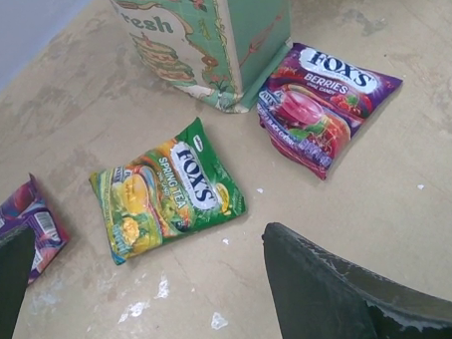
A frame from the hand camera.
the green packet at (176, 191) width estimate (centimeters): 15.5
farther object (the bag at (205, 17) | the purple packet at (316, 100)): purple packet
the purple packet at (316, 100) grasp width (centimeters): 11.9
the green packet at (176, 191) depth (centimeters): 44.7
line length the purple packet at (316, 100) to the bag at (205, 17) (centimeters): 16.9
